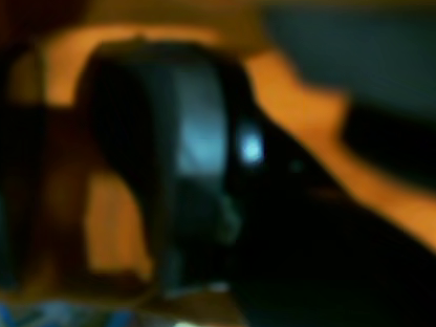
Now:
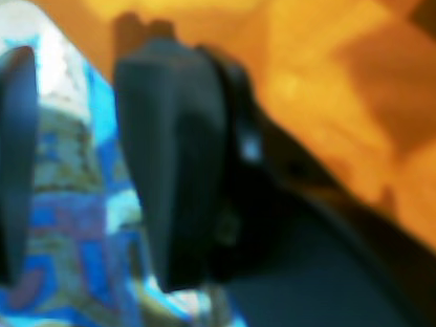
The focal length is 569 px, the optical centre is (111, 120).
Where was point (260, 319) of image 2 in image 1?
on the gripper
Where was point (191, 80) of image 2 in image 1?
on the gripper
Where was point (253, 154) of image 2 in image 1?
on the gripper
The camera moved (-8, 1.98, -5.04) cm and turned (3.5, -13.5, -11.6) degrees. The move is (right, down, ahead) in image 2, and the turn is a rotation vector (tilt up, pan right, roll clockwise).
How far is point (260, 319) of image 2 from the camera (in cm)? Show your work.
Match in image 1: it moves with the camera, so can't triangulate
Estimated depth: about 9.3 cm
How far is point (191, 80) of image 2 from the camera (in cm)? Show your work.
Match in image 1: it moves with the camera, so can't triangulate
Estimated depth: about 8.7 cm
